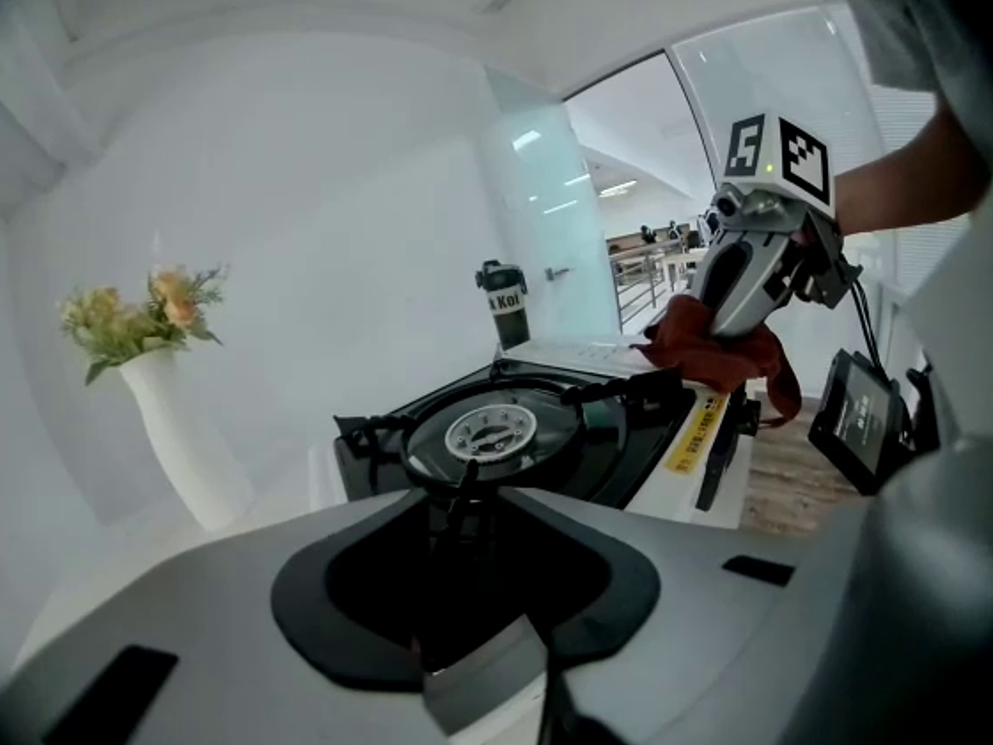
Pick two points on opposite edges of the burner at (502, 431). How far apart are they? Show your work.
Physical span: about 6.6 cm
Edge pixels: (446, 443), (537, 425)
Apparent span = sqrt((537 - 446)^2 + (443 - 425)^2) = 93 px
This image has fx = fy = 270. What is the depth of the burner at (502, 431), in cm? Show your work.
Distance = focal length * physical span / apparent span = 270 * 6.6 / 93 = 19.2 cm
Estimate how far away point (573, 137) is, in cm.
155.6
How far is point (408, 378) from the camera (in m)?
1.096
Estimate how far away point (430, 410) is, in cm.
23.3
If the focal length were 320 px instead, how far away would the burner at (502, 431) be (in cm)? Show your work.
Distance = focal length * physical span / apparent span = 320 * 6.6 / 93 = 22.7 cm
